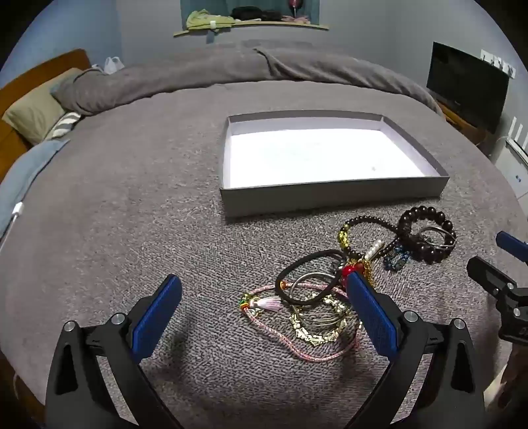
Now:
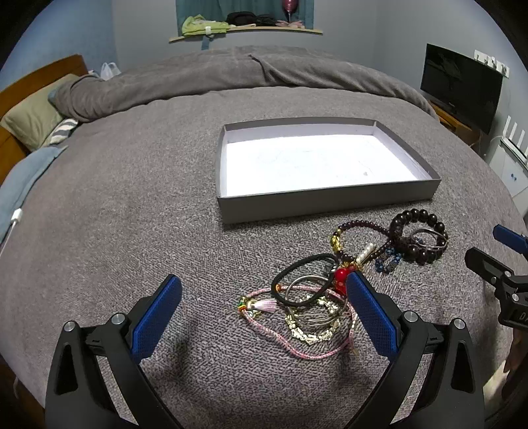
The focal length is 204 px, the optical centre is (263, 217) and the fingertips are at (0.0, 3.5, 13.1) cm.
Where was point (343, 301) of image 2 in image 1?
[350, 300]
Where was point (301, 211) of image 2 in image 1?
[307, 205]
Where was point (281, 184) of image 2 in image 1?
[286, 176]
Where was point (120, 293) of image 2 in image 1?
[117, 287]
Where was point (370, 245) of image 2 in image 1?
[378, 241]
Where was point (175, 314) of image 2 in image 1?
[174, 312]
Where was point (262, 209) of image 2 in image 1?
[267, 201]
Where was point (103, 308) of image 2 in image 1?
[100, 303]
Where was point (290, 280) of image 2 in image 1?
[295, 277]
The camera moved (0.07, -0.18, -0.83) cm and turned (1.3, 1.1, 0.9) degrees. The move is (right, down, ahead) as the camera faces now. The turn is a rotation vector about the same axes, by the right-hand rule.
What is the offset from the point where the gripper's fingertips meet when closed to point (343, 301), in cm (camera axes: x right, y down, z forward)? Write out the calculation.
Match in image 1: (350, 300)
Lens distortion: too large to triangulate
Depth by eye: about 14.0 cm
Right of the camera: about 6.2 cm
Down from the camera: about 6.5 cm
From the fingertips = (right, down, depth) - fingertips = (6.2, 6.5, 14.0) - (0.0, 3.5, 13.1) = (6.2, 3.0, 0.9) cm
Would closing now pinch that exact spot? no
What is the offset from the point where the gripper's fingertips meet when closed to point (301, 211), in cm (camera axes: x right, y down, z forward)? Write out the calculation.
Match in image 1: (307, 205)
Lens distortion: small
Corrected for the turn = (307, 205) rotated by (-1.3, -1.1, -0.9) degrees = (303, 209)
Shift in x = 303 - 301 = 2 px, too small to triangulate
Depth by eye: about 19.9 cm
Right of the camera = (x - centre x) * depth / focal length = (301 - 263) * 19.9 / 204 = 3.7 cm
Down from the camera = (y - centre y) * depth / focal length = (211 - 217) * 19.9 / 204 = -0.6 cm
From the fingertips = (right, down, depth) - fingertips = (3.7, -0.6, 19.9) - (0.0, 3.5, 13.1) = (3.7, -4.1, 6.8) cm
Would closing now pinch that exact spot? no
